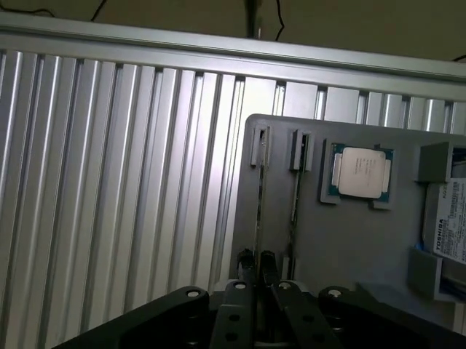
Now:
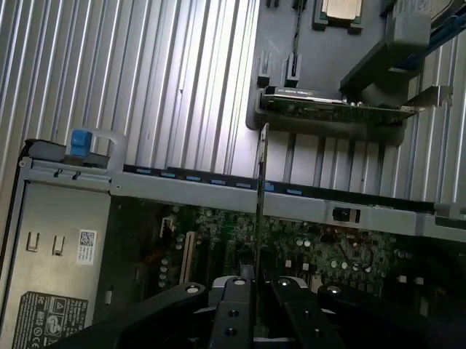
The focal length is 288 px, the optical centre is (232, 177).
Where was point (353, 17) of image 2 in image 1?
[378, 196]
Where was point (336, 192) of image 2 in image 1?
out of view
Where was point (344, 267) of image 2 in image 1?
out of view
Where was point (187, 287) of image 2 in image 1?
on the gripper
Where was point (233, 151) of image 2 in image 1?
out of view
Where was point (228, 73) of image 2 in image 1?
[198, 263]
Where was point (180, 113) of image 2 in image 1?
hidden
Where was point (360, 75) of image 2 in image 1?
hidden
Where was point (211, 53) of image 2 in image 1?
[174, 234]
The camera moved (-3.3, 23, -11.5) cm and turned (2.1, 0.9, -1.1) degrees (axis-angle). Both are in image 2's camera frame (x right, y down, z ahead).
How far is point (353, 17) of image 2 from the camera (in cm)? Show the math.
Match in image 1: (378, 196)
Lens distortion: small
Corrected for the turn = (378, 196) rotated by (-2.1, -0.9, 1.1) degrees = (372, 209)
Disparity in y = 209 - 17 = 192 px
Pixels from centre = 209 - 177 = 32 px
Depth = (focal length * move down - pixels from centre * move ahead) / disparity = (288 * 23 - 32 * (-11.5)) / 192 = (6624 - (-368)) / 192 = 6992 / 192 = 36.4 cm
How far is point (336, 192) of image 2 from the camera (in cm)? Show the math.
Match in image 1: out of view, so can't triangulate
Depth ≈ 35.8 cm
